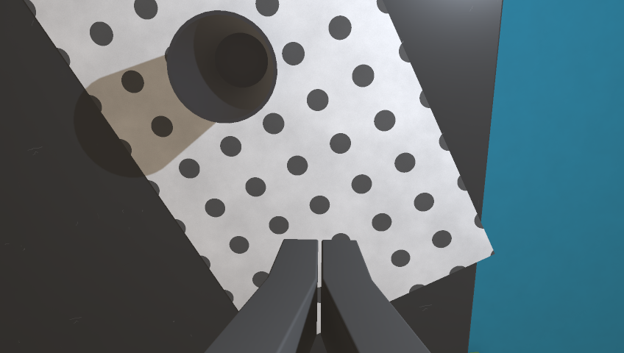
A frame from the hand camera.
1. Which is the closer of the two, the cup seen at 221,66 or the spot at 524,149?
the cup seen at 221,66
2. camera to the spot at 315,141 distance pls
45.3 cm
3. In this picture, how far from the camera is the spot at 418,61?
43.1 cm
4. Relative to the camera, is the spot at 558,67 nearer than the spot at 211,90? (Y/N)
N
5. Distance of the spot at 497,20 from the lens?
42.0 cm
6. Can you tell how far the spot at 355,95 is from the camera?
43.9 cm
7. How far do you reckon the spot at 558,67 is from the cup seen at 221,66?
119.8 cm
